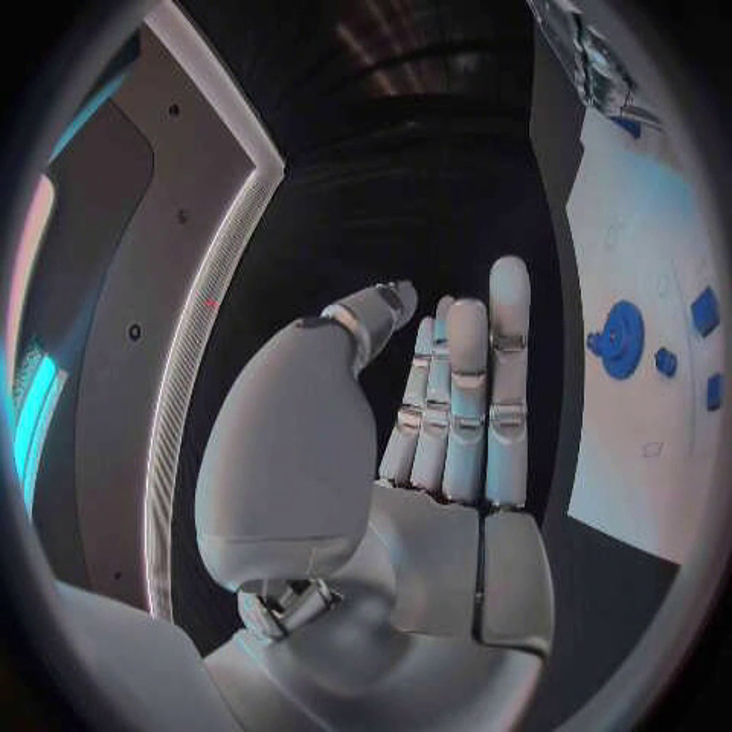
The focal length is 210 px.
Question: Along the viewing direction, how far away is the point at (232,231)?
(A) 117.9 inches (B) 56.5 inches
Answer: B

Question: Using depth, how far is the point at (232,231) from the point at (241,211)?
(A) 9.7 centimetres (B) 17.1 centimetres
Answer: B

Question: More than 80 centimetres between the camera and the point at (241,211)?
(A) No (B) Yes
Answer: B

